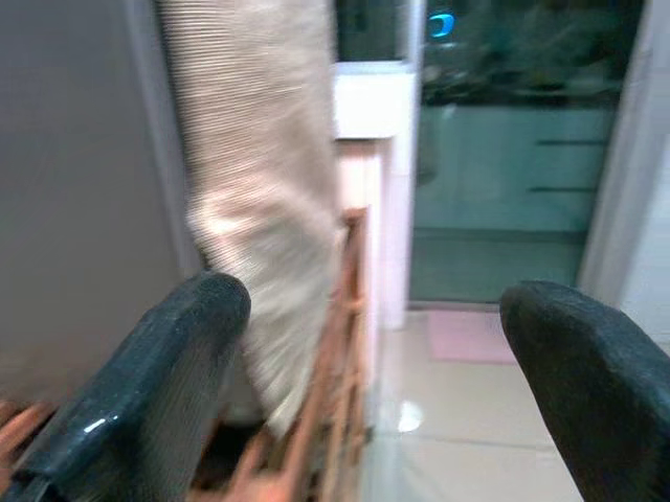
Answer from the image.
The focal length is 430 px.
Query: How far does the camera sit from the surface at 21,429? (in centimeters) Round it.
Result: 31 centimeters.
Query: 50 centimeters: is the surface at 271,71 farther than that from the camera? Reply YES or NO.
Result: NO.
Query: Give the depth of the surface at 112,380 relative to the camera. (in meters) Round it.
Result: 0.06 meters.
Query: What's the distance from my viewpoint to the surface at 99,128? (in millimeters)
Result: 209 millimeters.
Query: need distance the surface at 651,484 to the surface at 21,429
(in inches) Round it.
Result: 15 inches.
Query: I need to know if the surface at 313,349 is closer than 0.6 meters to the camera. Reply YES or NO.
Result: YES.
